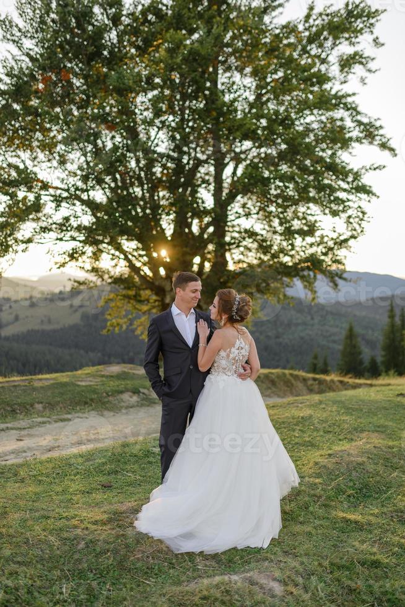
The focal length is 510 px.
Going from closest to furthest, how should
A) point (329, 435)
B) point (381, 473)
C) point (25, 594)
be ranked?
point (25, 594)
point (381, 473)
point (329, 435)

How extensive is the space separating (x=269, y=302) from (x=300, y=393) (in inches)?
168

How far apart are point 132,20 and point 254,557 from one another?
61.5 ft

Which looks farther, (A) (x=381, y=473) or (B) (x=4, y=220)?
(B) (x=4, y=220)

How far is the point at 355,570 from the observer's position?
4.98 metres

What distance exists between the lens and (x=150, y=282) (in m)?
20.6

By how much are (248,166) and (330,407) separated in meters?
8.27

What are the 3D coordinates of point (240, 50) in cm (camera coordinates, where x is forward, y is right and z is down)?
(1805, 135, -900)

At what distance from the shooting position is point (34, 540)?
5.08 meters

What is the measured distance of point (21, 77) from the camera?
1752 centimetres

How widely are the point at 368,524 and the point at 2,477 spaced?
5.69 m

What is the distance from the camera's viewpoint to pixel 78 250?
18969 millimetres

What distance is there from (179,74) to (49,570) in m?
16.0

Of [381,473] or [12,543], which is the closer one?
[12,543]

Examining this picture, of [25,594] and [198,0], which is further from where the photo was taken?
[198,0]

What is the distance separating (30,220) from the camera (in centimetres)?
1761

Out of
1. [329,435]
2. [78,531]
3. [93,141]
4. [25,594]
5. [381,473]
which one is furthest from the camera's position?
[93,141]

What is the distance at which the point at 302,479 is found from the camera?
7.53 metres

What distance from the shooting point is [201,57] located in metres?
16.9

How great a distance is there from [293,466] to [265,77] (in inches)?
600

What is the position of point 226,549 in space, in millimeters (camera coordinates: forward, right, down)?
(5242, 246, 2543)

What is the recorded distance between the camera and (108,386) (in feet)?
58.0

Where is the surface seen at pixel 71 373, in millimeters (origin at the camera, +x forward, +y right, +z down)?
(19906, -5138, 2757)
